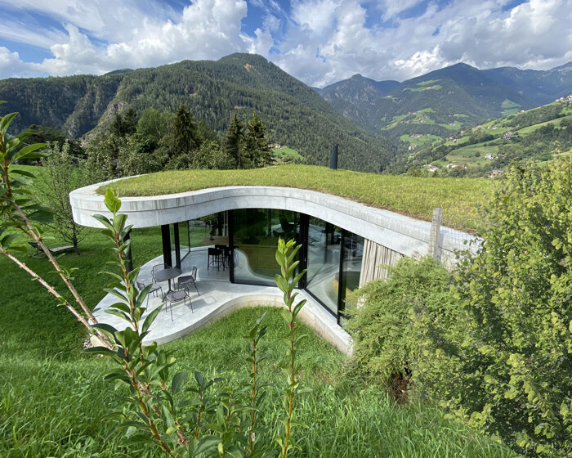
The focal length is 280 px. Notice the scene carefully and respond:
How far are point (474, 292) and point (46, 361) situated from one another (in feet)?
17.3

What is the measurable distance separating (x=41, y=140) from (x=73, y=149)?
19.4 feet

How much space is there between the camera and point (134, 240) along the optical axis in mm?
17016

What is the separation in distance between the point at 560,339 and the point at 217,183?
377 inches

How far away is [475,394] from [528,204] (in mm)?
1600

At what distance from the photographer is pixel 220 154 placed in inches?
1223

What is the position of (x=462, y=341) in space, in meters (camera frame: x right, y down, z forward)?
(1.56, 0.99, 2.48)

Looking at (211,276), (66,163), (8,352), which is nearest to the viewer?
(8,352)

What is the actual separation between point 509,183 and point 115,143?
47.9 metres

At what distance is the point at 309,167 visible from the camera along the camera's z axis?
614 inches

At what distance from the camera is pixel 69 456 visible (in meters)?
1.87

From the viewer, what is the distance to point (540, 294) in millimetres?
2141

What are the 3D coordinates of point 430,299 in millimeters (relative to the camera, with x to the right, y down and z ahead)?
(1911, 937, 3730)

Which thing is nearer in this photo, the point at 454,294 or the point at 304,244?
the point at 454,294

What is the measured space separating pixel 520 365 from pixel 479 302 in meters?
0.65

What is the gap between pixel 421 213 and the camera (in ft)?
19.3

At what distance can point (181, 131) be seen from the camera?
41.3 m

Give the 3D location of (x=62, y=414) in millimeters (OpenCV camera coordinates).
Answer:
(-1842, 1526, 2320)

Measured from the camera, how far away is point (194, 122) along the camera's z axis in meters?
42.2

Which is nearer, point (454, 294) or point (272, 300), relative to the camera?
point (454, 294)

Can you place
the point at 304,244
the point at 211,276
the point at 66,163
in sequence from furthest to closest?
the point at 66,163, the point at 211,276, the point at 304,244

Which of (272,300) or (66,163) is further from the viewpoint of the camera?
(66,163)

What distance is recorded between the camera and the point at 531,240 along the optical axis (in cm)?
215
